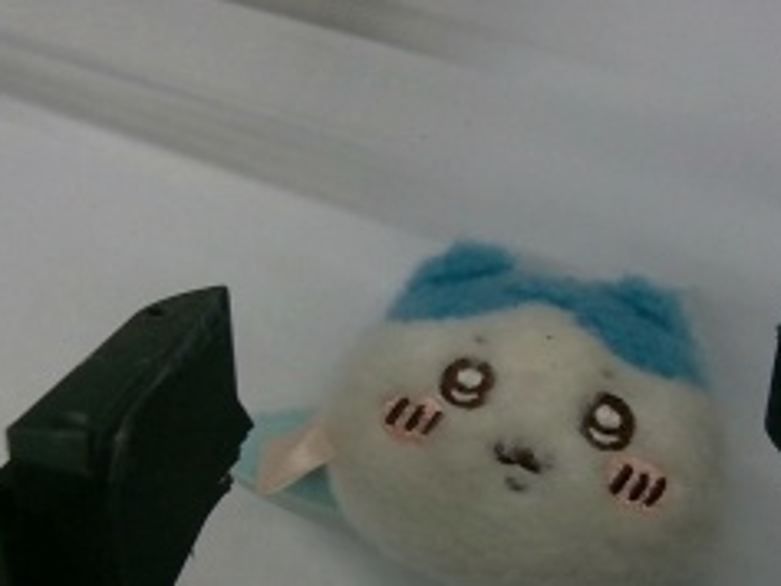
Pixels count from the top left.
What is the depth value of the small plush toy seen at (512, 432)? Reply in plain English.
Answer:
The camera sees the small plush toy seen at (512, 432) at a depth of 10.1 cm.
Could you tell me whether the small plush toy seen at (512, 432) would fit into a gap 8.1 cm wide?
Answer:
Yes
